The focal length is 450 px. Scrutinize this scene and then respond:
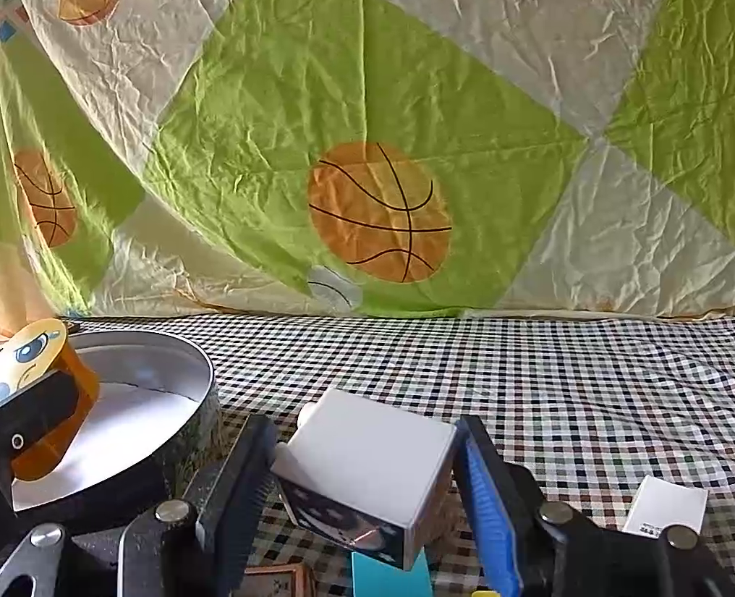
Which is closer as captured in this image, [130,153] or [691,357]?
[691,357]

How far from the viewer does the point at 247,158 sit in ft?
1.553

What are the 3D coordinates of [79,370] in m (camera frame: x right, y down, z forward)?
(-0.111, 0.027, 0.145)

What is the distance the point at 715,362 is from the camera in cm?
33.4

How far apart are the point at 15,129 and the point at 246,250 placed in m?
0.461

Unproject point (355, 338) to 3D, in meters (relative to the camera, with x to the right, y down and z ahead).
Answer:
(-0.013, 0.043, 0.476)

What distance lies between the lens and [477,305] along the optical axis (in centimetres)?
49.5

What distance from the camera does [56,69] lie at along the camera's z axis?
1.598ft

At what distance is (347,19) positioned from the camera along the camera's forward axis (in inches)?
16.04

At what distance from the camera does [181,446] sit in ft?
0.656

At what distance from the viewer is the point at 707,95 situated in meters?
0.353

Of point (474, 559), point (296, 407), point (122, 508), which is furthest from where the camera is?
point (296, 407)

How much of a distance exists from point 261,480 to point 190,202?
487mm

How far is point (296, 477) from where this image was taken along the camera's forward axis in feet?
0.321

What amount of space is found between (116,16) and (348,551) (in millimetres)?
647

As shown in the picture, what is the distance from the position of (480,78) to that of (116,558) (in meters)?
0.468

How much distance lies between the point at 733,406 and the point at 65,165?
836mm

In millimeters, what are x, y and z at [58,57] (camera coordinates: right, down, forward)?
(-447, -356, 460)

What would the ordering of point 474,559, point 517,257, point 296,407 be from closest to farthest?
point 474,559, point 296,407, point 517,257

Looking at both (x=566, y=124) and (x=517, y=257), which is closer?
(x=566, y=124)

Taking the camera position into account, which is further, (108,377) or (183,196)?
(183,196)

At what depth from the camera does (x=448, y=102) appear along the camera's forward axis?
0.420 meters

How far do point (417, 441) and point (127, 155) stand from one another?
0.564 metres
